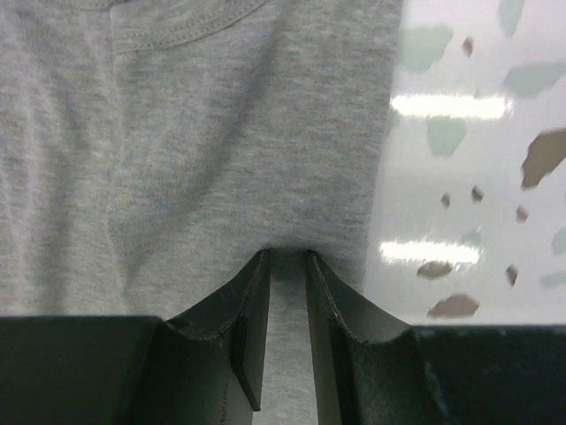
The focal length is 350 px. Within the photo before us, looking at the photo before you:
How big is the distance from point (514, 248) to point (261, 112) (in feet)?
0.38

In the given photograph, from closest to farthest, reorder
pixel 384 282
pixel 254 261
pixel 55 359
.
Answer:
pixel 55 359 → pixel 254 261 → pixel 384 282

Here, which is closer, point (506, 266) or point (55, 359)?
point (55, 359)

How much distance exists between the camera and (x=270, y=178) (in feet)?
0.46

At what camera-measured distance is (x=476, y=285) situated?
147 millimetres

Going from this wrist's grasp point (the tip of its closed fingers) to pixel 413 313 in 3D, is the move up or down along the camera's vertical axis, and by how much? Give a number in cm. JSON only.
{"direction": "down", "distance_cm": 2.5}

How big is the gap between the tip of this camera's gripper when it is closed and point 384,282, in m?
0.04

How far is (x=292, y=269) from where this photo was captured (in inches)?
5.93

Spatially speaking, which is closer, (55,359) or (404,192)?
(55,359)

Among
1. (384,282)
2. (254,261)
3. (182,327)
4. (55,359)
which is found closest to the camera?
(55,359)

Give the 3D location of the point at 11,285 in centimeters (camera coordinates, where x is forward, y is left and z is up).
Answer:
(16.8, 13.6, -3.3)

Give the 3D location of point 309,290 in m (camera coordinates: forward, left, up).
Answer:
(0.137, -0.008, -0.029)

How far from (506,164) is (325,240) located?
0.245 feet

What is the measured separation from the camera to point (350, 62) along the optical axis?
126 millimetres

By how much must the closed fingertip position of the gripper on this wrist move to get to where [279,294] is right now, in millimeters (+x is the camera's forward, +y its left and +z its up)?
(5, 4, -16)

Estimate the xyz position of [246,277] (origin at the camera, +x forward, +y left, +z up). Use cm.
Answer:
(11.1, 1.4, -1.9)

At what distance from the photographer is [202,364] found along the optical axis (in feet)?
0.16

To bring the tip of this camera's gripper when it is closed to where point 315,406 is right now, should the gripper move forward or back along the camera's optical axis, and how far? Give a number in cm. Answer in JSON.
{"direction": "forward", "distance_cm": 2.1}

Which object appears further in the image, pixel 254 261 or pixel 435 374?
pixel 254 261

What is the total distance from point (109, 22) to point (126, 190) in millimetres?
65

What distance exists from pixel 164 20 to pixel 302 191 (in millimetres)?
83

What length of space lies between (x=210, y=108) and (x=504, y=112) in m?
0.11

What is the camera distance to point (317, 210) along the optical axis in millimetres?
141

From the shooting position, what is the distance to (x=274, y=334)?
0.16m

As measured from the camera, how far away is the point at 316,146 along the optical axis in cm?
13.5

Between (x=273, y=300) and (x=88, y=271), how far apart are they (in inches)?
3.49

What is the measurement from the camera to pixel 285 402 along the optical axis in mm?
171
